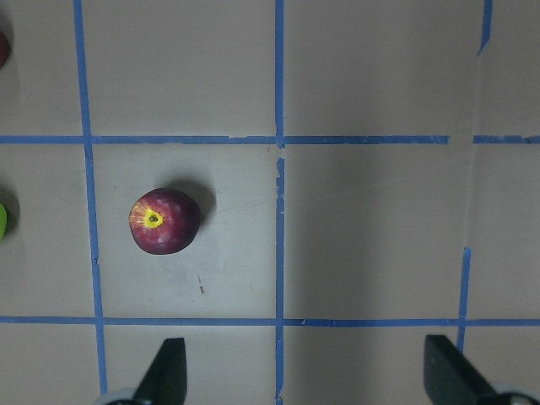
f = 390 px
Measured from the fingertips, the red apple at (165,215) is 0.296m away.
